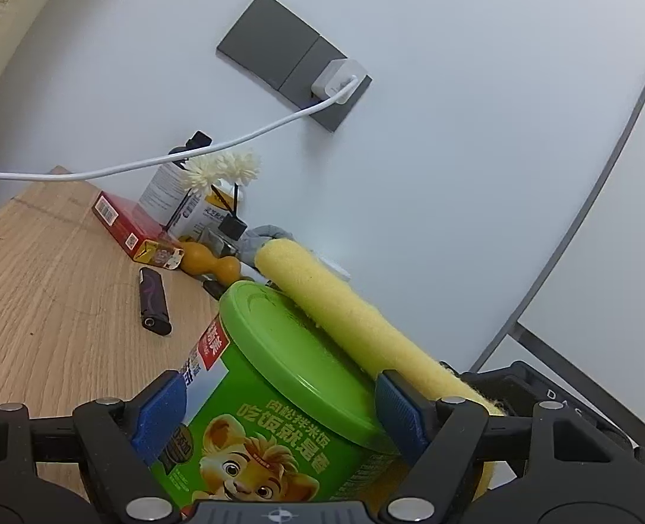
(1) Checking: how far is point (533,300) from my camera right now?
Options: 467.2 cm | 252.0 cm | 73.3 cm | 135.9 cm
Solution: 73.3 cm
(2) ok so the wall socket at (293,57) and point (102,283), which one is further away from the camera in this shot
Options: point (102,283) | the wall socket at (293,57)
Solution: the wall socket at (293,57)
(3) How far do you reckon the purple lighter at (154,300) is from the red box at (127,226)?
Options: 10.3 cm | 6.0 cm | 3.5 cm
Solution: 10.3 cm
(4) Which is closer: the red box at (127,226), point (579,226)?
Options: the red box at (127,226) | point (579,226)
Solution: the red box at (127,226)
